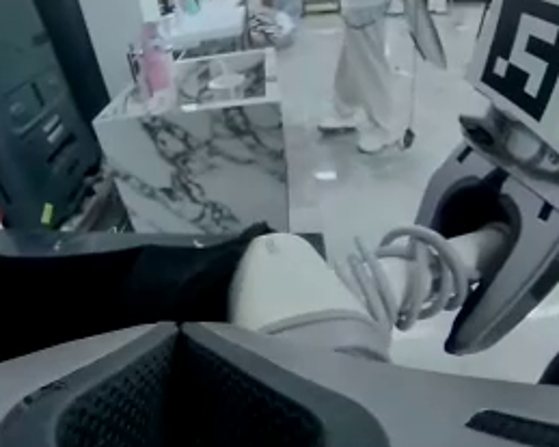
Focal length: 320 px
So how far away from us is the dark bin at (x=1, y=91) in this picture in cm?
63.3 centimeters
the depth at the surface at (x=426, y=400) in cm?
6.8 centimeters
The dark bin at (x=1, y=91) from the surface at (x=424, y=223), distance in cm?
100.8 centimeters
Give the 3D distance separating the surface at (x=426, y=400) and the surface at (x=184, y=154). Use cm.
74.1 centimeters
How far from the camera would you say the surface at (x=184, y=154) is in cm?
73.7 centimeters
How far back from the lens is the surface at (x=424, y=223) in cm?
25.0 centimeters
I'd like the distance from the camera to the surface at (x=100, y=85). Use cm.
114.4 centimeters
